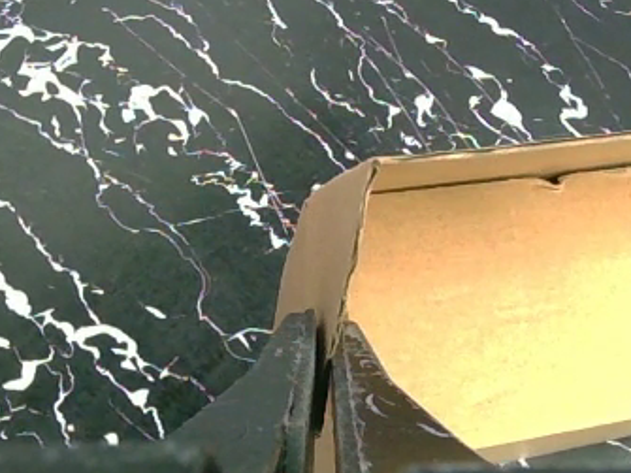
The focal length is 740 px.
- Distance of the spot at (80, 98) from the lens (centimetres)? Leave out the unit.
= 38.0
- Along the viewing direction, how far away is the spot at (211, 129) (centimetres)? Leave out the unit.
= 38.3
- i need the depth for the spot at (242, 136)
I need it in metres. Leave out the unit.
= 0.383
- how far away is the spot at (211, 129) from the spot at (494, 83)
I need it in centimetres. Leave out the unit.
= 16.4
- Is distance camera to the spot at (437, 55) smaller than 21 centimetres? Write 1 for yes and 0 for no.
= 0
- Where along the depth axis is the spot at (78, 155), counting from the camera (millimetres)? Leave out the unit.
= 366
